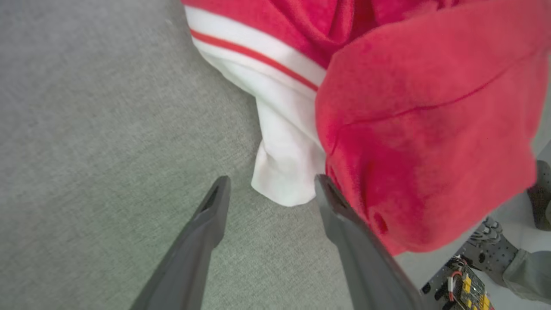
Say the depth of the white sleeve @ (286, 172). Measure in inches.
5.5
What is the depth value of point (74, 102)? Measure in inches.
5.0
Work out how far point (360, 231) is from the camera's viewpoint. Measure in inches.
2.7
